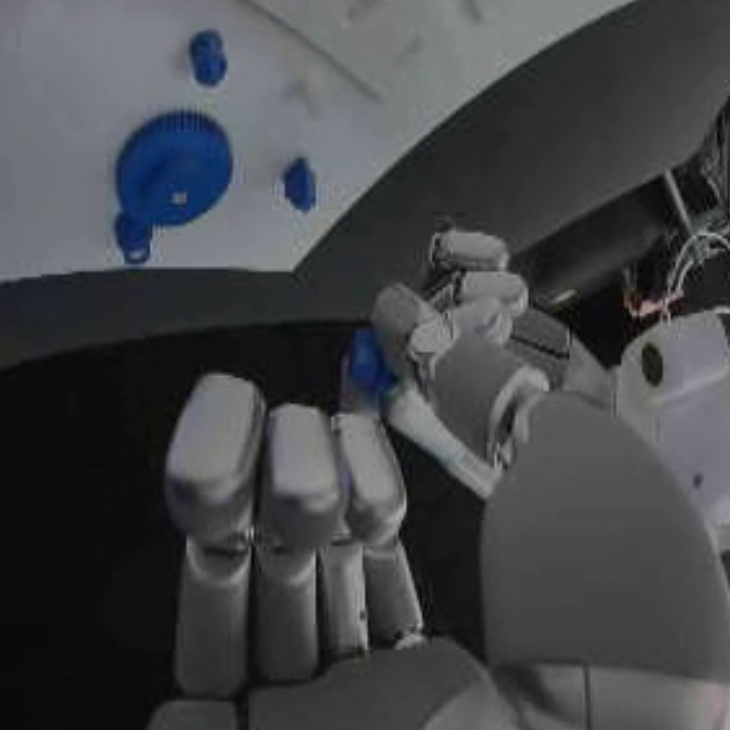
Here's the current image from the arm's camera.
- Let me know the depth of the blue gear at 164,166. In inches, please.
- 5.9 inches.
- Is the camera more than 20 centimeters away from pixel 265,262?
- Yes.
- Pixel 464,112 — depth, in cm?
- 23.1 centimeters.
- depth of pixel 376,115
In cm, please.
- 20.6 centimeters.
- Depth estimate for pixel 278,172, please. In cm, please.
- 21.5 centimeters.
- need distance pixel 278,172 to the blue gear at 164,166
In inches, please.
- 3.2 inches.
